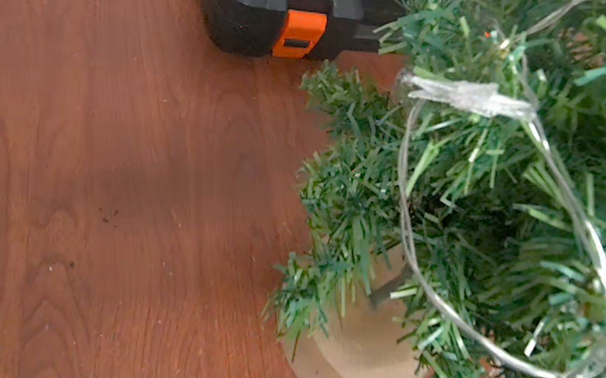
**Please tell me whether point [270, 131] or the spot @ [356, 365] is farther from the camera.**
point [270, 131]

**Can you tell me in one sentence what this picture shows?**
A small artificial evergreen tree with a clear wire looped over its branches stands on a reddish-brown wood-grain surface, with part of a black case with an orange latch at the top.

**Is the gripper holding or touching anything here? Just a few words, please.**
Can't tell; no gripper is clearly visible.

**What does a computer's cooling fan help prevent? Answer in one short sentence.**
It helps keep the computer's parts from overheating.

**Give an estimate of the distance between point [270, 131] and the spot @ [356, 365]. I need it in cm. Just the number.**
18.8

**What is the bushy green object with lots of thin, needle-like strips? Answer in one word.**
Tree

